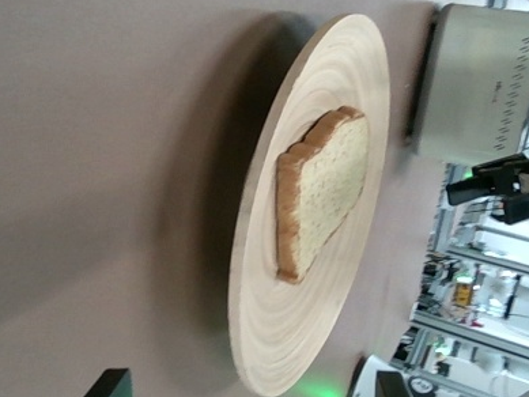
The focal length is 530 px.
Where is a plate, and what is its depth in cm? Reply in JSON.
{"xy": [295, 328], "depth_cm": 46.7}
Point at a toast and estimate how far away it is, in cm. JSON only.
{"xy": [322, 192], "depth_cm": 42.8}
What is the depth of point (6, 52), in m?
0.181
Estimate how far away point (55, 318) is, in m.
0.235
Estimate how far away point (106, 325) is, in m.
0.270
